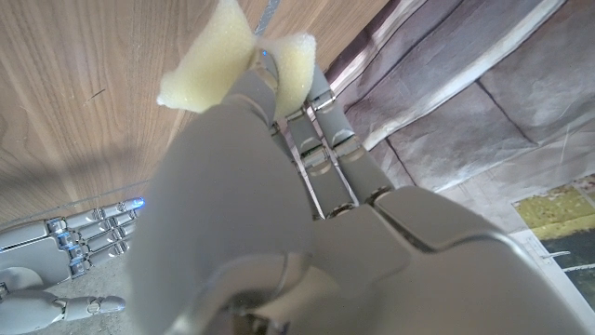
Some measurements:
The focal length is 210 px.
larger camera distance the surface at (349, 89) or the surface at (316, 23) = The surface at (349, 89).
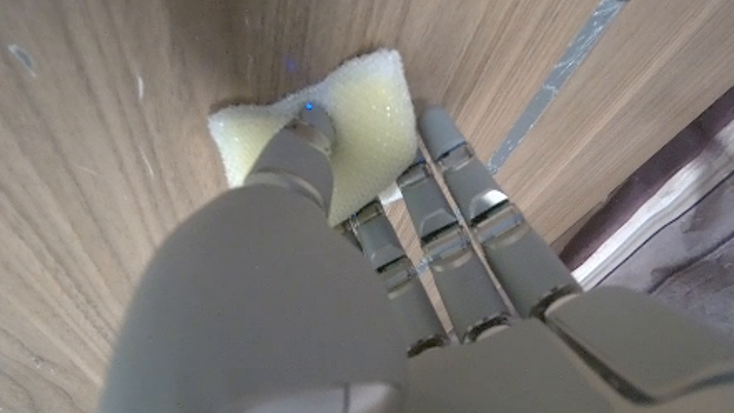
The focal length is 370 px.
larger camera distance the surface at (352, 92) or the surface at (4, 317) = The surface at (4, 317).
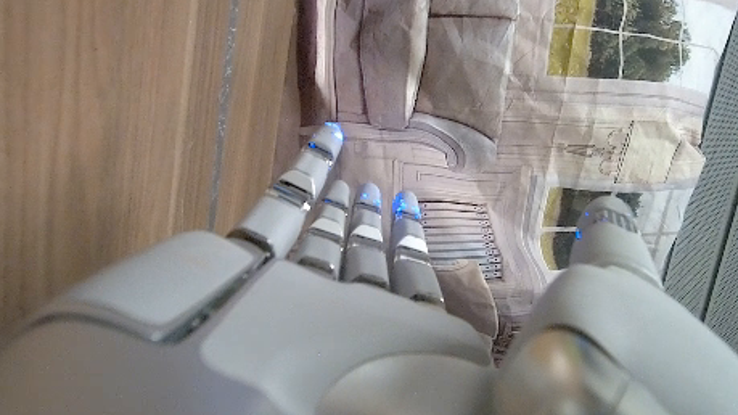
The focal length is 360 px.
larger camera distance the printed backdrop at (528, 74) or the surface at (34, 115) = The printed backdrop at (528, 74).
